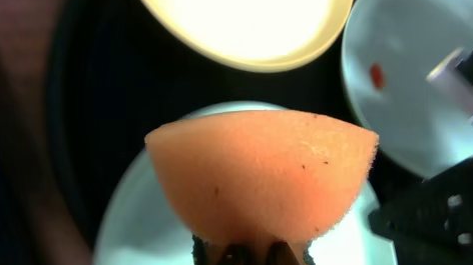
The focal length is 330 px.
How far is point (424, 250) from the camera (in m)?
0.193
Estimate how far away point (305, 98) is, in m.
0.245
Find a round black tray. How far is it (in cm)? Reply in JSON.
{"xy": [130, 79], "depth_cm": 19.9}
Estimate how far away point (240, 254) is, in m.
0.083
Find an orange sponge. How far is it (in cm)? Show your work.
Location: (262, 170)
Opposite edges: (260, 111), (264, 244)
Size in pixels = sqrt((264 - 260)^2 + (244 - 111)^2) = 133 px
Actual size ≈ 3.6 cm
Distance = focal length * actual size / size in pixels = 330 * 3.6 / 133 = 8.9 cm
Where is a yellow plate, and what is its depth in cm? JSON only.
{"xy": [256, 10], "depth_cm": 23.5}
